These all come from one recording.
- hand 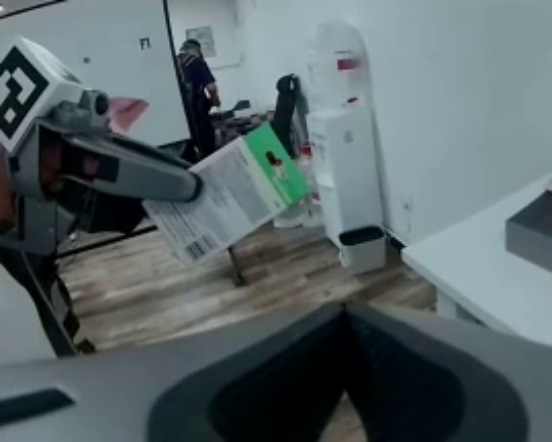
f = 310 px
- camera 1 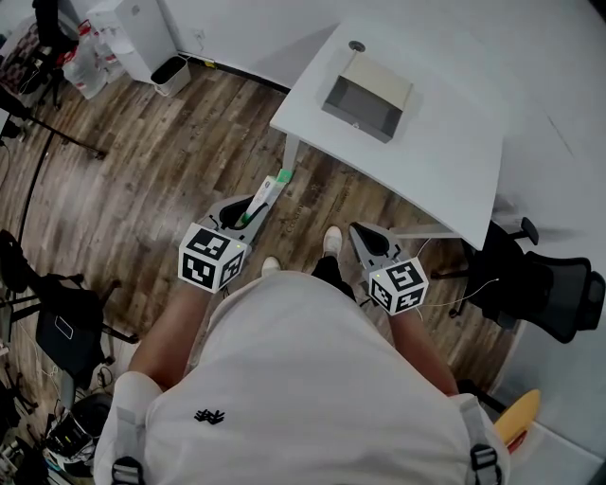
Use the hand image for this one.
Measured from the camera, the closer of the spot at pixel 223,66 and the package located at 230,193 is the package located at 230,193.
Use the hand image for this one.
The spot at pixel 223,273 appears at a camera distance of 75.3 inches.
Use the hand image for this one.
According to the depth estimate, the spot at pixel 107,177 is 9.0 inches from the camera.
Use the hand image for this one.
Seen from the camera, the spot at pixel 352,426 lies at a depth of 36.8 inches.
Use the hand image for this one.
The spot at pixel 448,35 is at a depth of 32.4 inches.
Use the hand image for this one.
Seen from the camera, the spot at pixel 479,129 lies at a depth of 33.6 inches.
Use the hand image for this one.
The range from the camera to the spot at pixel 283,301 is 61.8 inches.
